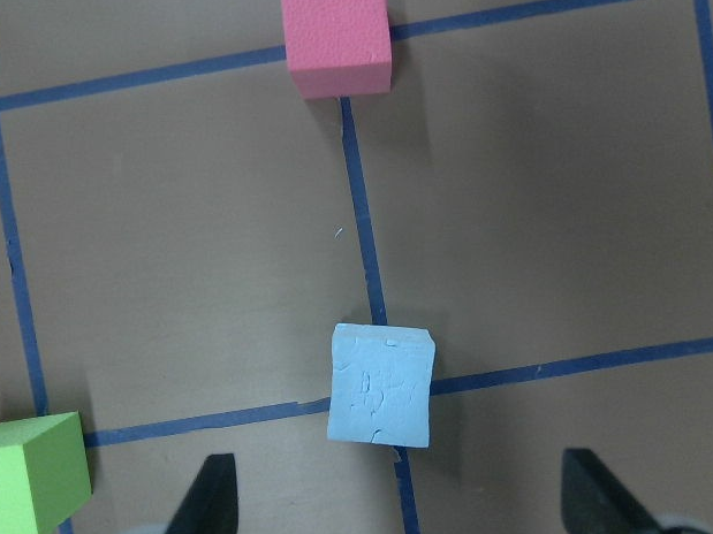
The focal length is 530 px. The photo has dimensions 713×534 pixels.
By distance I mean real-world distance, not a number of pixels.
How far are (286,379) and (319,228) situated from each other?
0.346ft

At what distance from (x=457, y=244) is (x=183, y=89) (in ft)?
0.69

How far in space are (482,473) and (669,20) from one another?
1.068 ft

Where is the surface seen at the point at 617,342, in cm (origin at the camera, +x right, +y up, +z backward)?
(17.5, -5.0, -35.7)

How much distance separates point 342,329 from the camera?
0.33 m

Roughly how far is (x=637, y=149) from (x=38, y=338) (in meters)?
0.42

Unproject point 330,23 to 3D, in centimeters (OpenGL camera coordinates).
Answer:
(-1.5, 13.6, -30.0)

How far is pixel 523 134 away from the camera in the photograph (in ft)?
1.16

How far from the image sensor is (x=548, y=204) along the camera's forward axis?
35.6 cm

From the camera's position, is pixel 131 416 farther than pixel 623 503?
Yes

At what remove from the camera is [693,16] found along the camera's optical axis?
0.35 m

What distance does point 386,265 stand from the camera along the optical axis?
36.0 centimetres

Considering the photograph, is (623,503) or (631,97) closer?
(623,503)

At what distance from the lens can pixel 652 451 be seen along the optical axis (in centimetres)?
35.8

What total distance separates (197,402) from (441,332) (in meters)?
0.17

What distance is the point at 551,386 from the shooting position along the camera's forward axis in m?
0.36

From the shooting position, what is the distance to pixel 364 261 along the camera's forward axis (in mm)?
360

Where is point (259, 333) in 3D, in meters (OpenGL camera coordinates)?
(-0.066, -0.045, -0.364)

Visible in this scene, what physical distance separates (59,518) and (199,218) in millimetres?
209

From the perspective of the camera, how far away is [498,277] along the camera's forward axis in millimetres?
358
